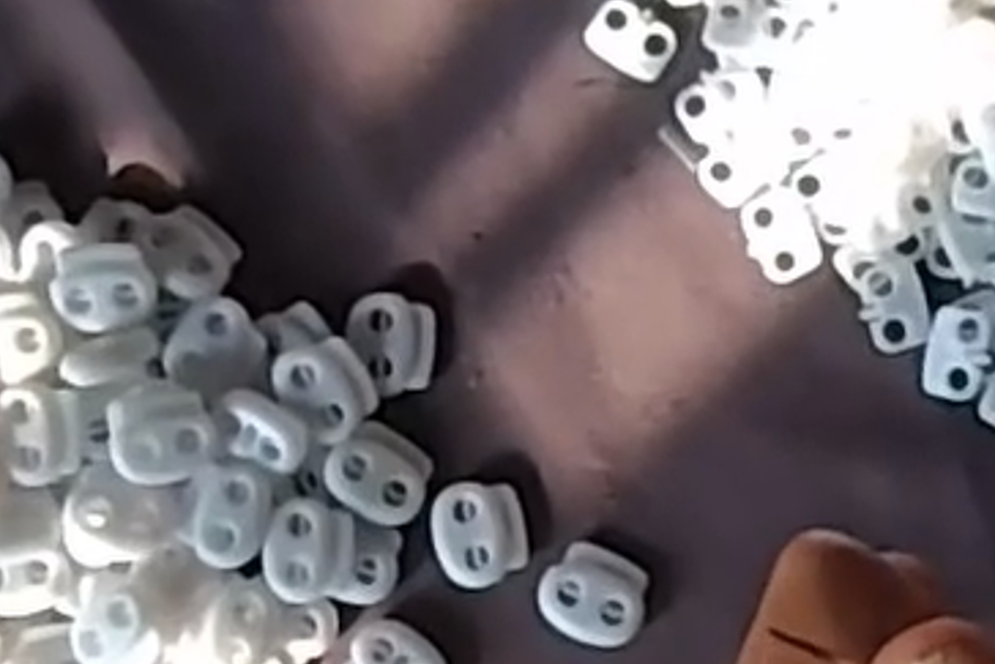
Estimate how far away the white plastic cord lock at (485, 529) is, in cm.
36.5
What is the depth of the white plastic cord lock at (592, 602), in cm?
36.2
